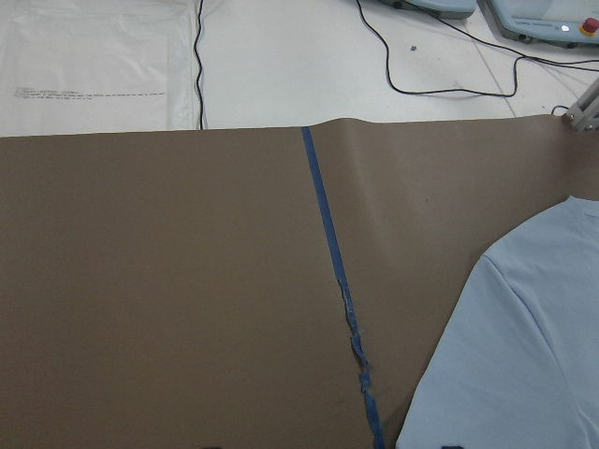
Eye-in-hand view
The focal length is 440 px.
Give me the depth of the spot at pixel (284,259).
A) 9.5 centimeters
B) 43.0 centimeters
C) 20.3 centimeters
B
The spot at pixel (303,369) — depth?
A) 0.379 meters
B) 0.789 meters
A
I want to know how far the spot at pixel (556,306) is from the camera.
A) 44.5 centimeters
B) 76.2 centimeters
A
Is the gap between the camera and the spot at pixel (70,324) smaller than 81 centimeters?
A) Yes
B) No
A
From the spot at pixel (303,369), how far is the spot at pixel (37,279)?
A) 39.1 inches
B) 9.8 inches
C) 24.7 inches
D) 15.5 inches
B
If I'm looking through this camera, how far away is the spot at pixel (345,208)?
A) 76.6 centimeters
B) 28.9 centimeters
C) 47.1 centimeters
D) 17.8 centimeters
C
